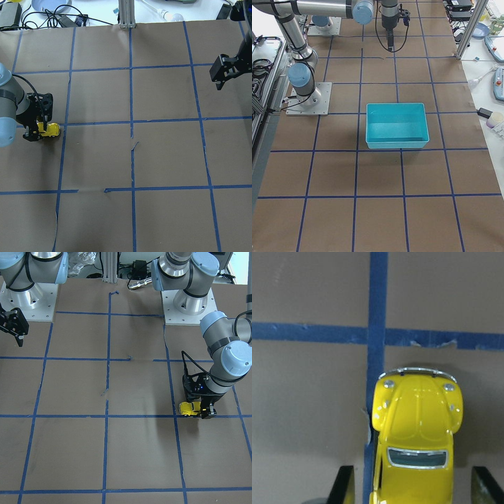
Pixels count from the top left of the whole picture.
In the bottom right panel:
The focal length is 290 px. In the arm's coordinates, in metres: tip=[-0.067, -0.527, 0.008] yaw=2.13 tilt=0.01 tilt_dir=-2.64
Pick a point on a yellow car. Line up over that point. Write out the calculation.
Yellow car: pixel (418, 420)
Spot straight below the gripper: (411, 480)
Offset right in the image ≈ 0.003 m
Offset up in the image ≈ 0.037 m
Image right, in the arm's axes = (cos(yaw), sin(yaw)) = (cos(2.13), sin(2.13)) = (-0.531, 0.848)
Image up, in the arm's axes = (-sin(yaw), cos(yaw)) = (-0.848, -0.531)
Move = offset right × image right + offset up × image up = 0.003 × (-0.531, 0.848) + 0.037 × (-0.848, -0.531) = (-0.033, -0.017) m
Goal = tip + move = (-0.067, -0.527) + (-0.033, -0.017) = (-0.100, -0.544) m
Length of the move = √((-0.033)² + (-0.017)²) = 0.037 m
Lined up already (within 0.02 m)? 0.037 ≥ 0.02, so no
